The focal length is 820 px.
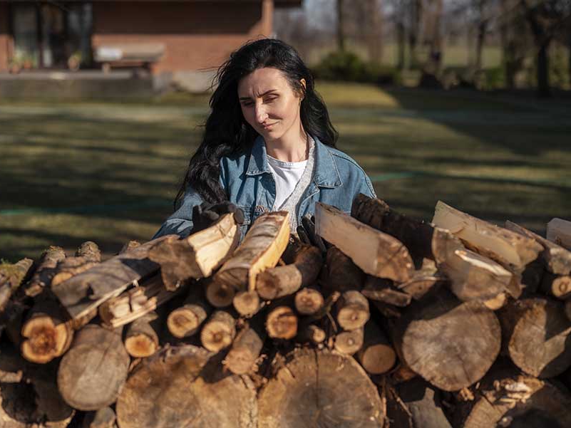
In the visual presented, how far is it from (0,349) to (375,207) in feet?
4.77

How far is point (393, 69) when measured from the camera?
32.7 metres

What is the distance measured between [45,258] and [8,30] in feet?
84.2

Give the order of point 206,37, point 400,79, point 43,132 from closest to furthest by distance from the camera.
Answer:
point 43,132 → point 206,37 → point 400,79

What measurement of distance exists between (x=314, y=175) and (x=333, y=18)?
247ft

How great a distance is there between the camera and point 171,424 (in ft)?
9.51

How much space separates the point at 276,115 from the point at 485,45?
5457 centimetres

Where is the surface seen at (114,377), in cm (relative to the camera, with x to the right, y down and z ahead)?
(-57, 54, 272)

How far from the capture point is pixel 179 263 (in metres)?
2.71

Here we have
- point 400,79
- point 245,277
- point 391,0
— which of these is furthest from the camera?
point 391,0

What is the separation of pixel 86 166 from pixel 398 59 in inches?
1760

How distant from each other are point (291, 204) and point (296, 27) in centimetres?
5725

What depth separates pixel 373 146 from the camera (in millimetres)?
13915

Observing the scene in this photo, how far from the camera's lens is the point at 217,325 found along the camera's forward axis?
8.99 feet

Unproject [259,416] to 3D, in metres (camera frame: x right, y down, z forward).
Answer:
(-0.09, 0.71, 2.89)

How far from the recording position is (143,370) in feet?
9.17

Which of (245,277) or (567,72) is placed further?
(567,72)

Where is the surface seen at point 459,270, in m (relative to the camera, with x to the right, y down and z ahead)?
(0.57, 0.19, 2.69)

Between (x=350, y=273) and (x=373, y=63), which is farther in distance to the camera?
(x=373, y=63)

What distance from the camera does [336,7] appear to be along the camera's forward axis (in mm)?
44658

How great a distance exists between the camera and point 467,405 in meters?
2.93

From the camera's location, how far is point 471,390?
9.67 feet

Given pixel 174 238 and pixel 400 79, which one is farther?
pixel 400 79
